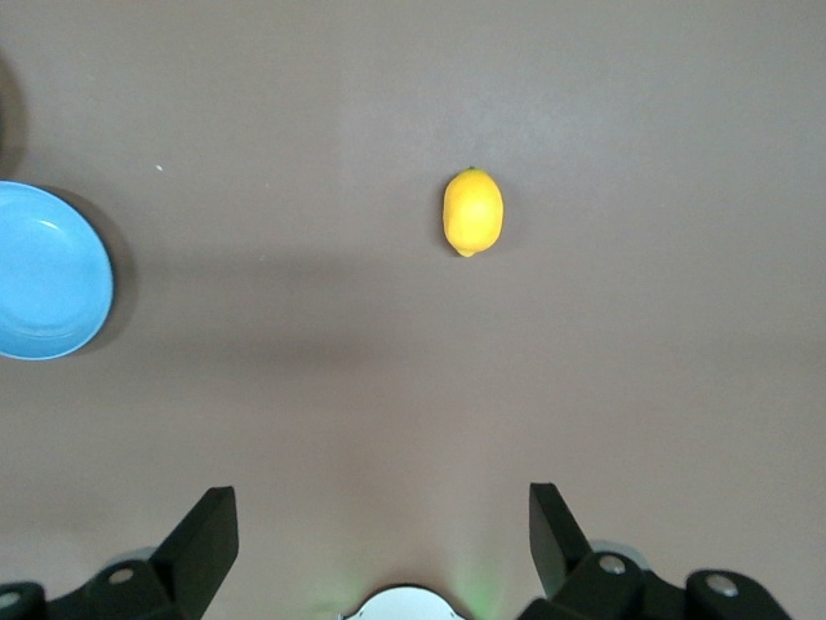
Input: By how much, and which way, is the lemon off to the side of the gripper? [m]
Output: Right: 0.073 m.
Input: Does the hand have to go higher or lower in its camera image to point at the lemon?
Output: Up.
Input: Along the direction of approach, how far does the lemon lie ahead of the tips? [m]
Output: 0.357 m.
